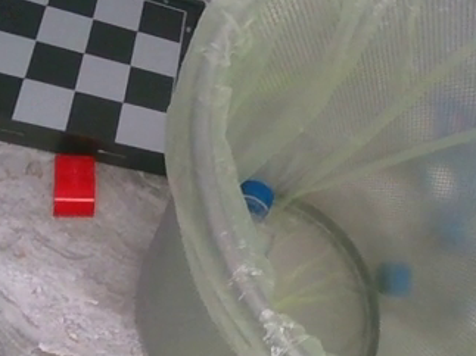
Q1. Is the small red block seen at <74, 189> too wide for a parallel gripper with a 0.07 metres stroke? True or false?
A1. false

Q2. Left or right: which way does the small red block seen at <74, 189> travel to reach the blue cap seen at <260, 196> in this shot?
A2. right

